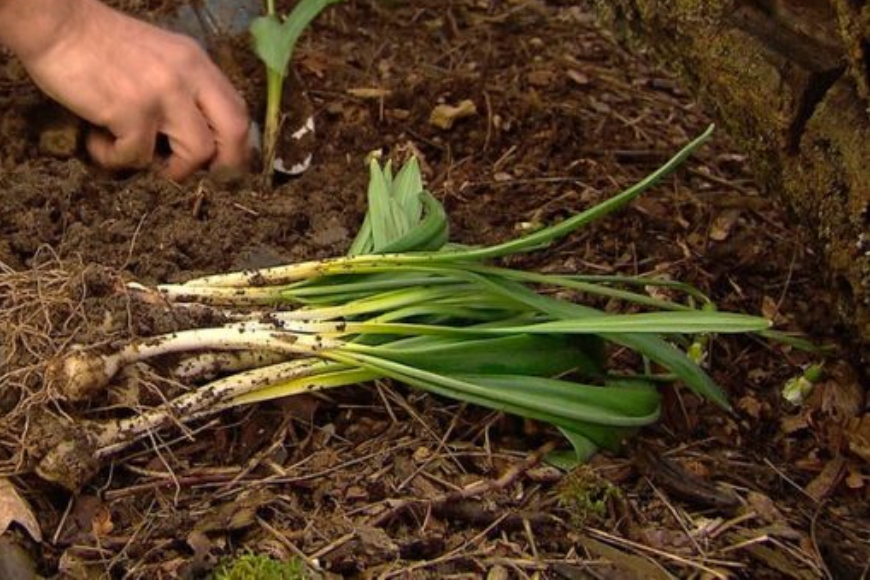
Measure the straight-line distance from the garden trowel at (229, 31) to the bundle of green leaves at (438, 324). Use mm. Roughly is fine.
~274 millimeters

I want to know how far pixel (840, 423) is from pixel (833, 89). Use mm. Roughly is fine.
~141 millimeters

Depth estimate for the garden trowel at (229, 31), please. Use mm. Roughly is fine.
~985 millimeters

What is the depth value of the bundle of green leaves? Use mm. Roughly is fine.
~772 millimeters

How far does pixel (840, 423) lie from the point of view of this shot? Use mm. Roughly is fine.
~753 millimeters

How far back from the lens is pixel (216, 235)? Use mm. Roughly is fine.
~816 millimeters

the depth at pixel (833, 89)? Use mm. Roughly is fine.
~738 millimeters

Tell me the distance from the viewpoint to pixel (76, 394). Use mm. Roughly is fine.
~716 millimeters

